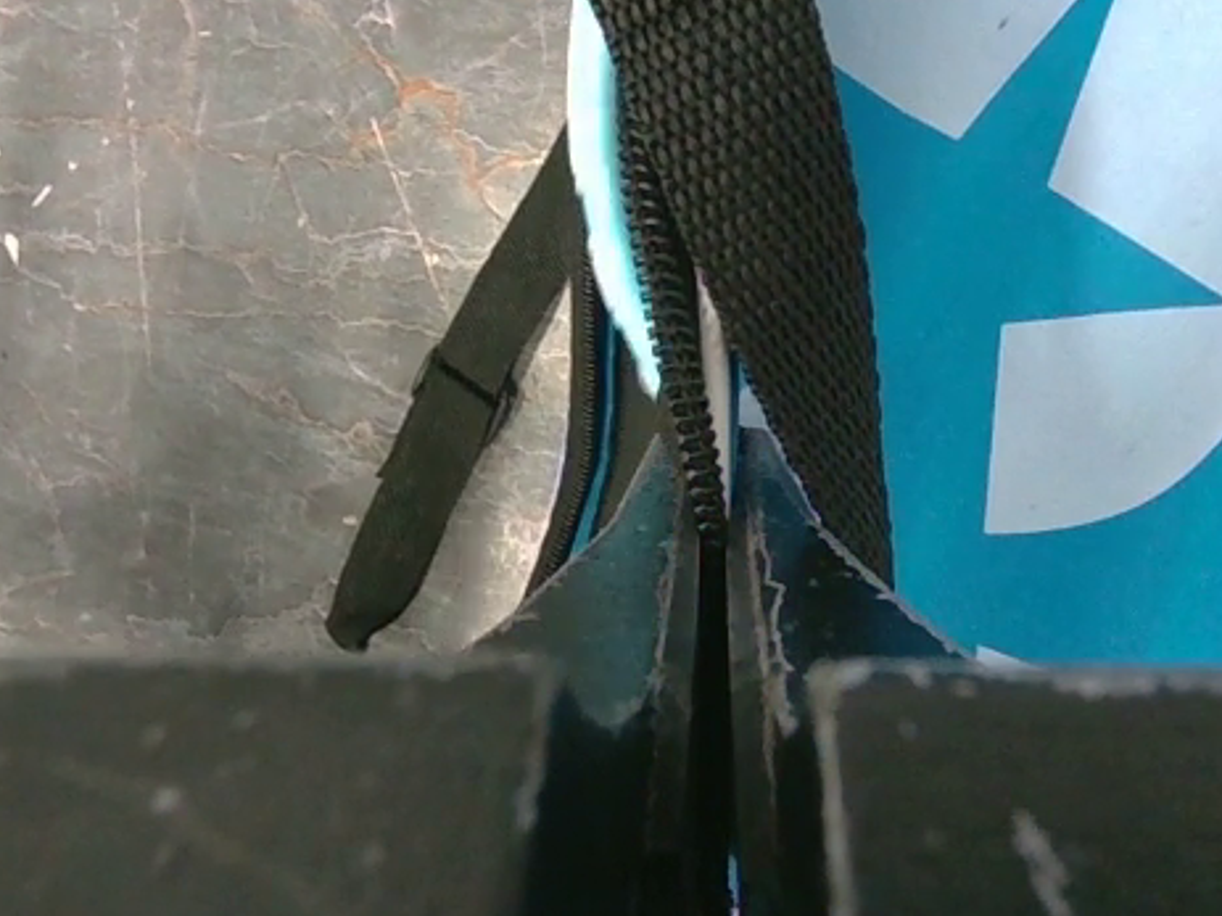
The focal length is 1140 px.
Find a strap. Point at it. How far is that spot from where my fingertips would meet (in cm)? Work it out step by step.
Where the fingertips would meet: pixel (718, 452), depth ~ 15.0 cm
Strap: pixel (468, 378), depth ~ 26.6 cm
Forward = object depth - fingertip depth = 26.6 - 15.0 = 11.6 cm
Right of the fingertips ~ -5.9 cm
Down from the fingertips ~ -0.4 cm
Distance = sqrt(forward**2 + right**2 + down**2) = sqrt(11.6**2 + (-5.9)**2 + (-0.4)**2) = 13.0 cm
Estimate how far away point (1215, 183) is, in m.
0.189
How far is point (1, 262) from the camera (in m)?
0.304
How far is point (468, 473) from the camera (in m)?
0.269
